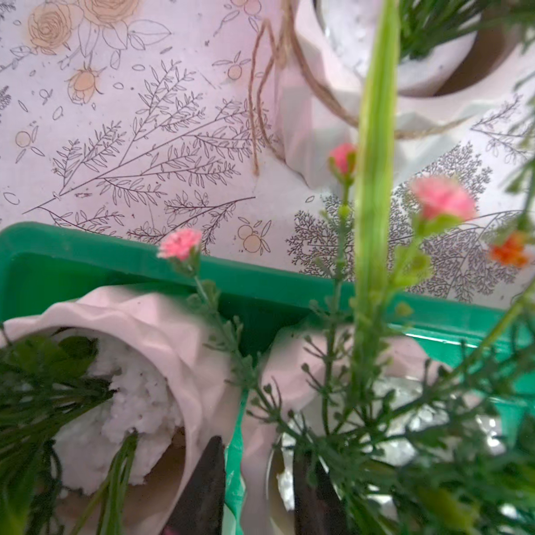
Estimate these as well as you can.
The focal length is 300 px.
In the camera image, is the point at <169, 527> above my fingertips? no
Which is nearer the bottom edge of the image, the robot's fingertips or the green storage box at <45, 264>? the robot's fingertips
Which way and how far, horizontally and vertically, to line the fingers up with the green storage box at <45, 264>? left 8.9 centimetres, up 3.7 centimetres
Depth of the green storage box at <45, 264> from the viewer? approx. 12.2 centimetres
